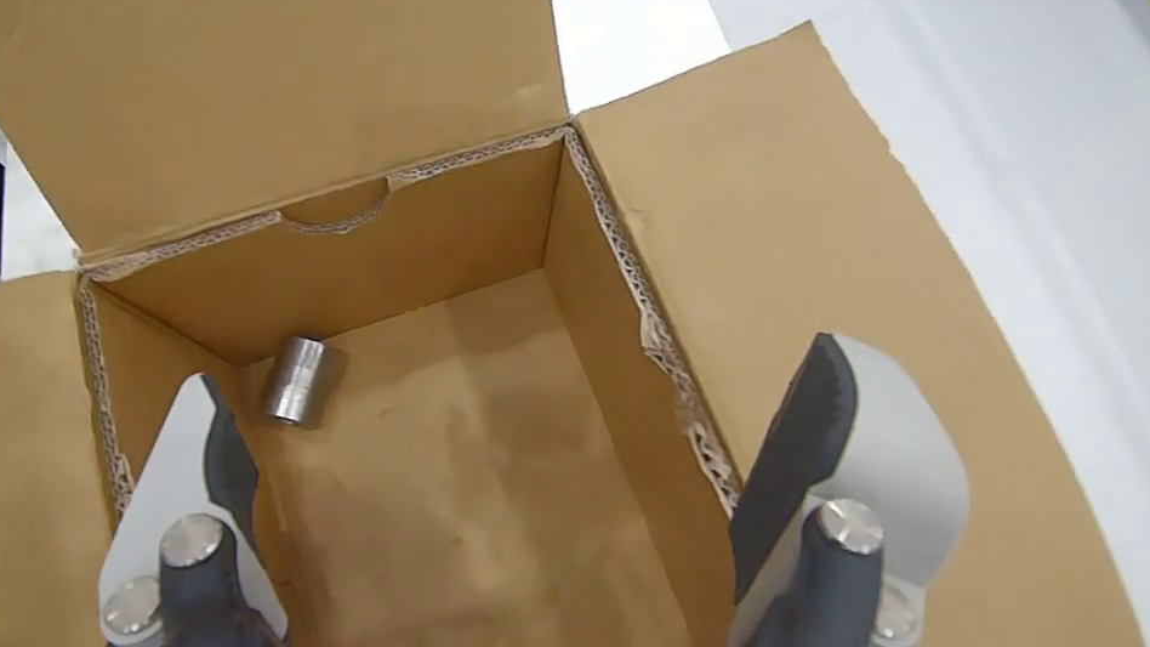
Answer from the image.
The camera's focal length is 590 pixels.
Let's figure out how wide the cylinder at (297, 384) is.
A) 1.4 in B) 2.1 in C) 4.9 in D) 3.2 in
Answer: A
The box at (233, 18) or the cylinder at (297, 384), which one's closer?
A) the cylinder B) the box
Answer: B
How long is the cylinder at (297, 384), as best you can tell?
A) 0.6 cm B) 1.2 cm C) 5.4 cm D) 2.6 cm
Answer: C
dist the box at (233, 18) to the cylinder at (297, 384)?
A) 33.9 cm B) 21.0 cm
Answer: B
